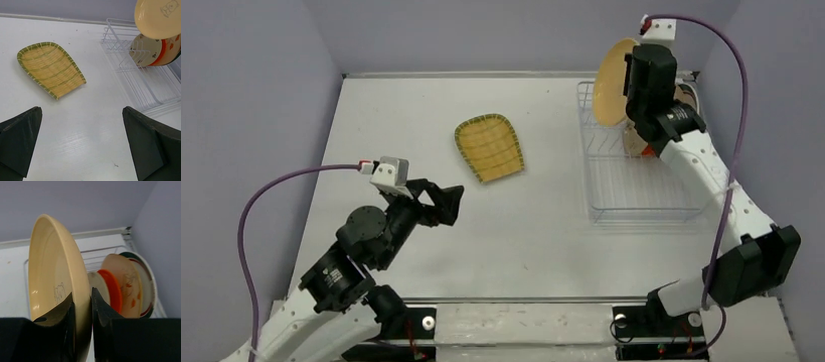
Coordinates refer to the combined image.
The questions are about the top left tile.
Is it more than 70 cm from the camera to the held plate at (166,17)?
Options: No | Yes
No
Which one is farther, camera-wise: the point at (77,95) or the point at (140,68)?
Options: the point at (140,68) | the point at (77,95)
the point at (140,68)
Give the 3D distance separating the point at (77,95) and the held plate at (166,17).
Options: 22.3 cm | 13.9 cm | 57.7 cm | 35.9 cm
35.9 cm
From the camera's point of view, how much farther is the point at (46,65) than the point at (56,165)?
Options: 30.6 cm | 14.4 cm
14.4 cm
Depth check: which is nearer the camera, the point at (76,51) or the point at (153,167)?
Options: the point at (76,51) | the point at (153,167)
the point at (153,167)
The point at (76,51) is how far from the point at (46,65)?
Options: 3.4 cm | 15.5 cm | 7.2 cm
15.5 cm
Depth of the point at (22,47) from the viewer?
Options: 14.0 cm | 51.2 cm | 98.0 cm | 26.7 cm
51.2 cm
